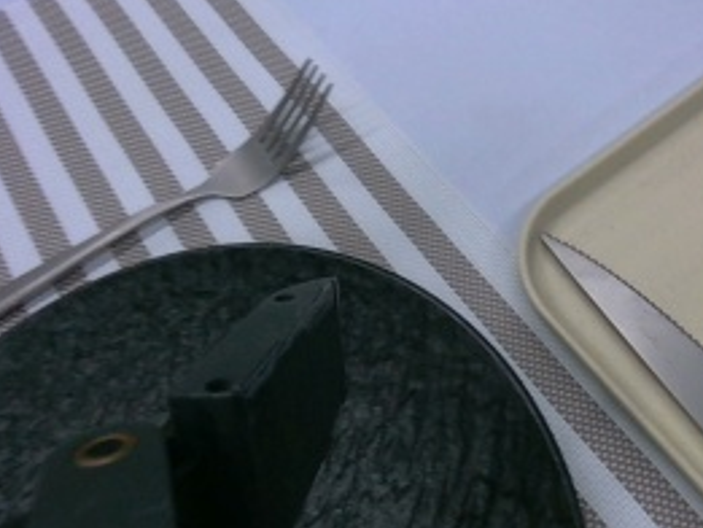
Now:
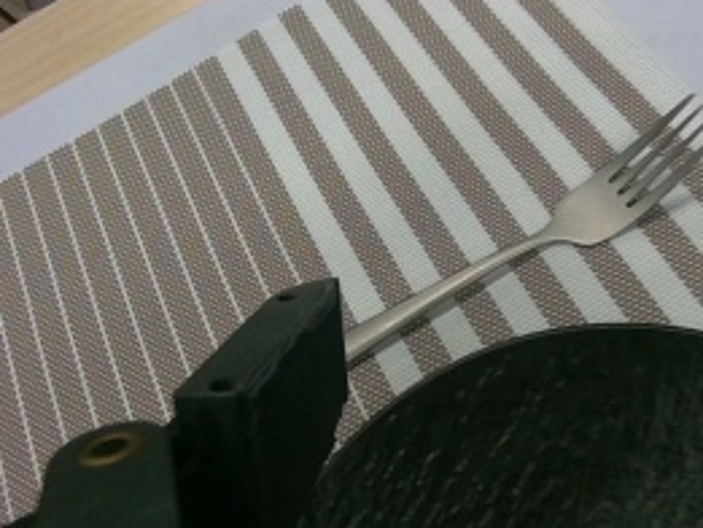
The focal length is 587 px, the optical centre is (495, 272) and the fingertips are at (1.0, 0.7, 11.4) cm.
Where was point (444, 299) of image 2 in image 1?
[100, 252]
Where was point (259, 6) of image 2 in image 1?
out of view
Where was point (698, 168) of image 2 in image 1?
[341, 127]
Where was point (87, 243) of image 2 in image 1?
out of view
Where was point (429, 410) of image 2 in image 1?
[36, 338]
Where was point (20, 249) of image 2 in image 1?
out of view
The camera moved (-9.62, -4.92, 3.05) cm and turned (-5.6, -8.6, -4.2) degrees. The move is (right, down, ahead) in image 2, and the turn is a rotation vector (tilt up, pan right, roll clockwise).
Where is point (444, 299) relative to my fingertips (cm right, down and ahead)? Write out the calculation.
Match in image 1: (100, 252)
Lens distortion: small
With the camera's turn undone = (100, 252) rotated by (5.6, 8.6, 4.2) degrees = (218, 174)
Shift in x = 218 - 444 = -226 px
Pixels from centre = 218 - 495 = -277 px
Depth = (focal length * move right - pixels from centre * move ahead) / shift = (587 * (-9.62) - (-277) * 3.05) / (-226) = (-5646.94 - (-844.85)) / (-226) = -4802.09 / (-226) = 21.2 cm
Right of the camera = (x - centre x) * depth / focal length = (444 - 495) * 21.2 / 587 = -1.8 cm
Down from the camera = (y - centre y) * depth / focal length = (299 - 272) * 21.2 / 587 = 1.0 cm
From the fingertips = (right, down, depth) - fingertips = (-1.8, 1.0, 21.2) - (1.0, 0.7, 11.4) = (-2.8, 0.3, 9.8) cm
Would the fingertips close on that exact spot? no
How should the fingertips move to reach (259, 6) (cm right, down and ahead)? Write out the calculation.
Match in image 1: out of view, so can't triangulate
Estimated depth ≈ 28.4 cm
Right of the camera ≈ -11.5 cm
Down from the camera ≈ -13.0 cm
From the fingertips = (right, down, depth) - fingertips = (-11.5, -13.0, 28.4) - (1.0, 0.7, 11.4) = (-12.5, -13.7, 17.0) cm
Would the fingertips close on that exact spot? no
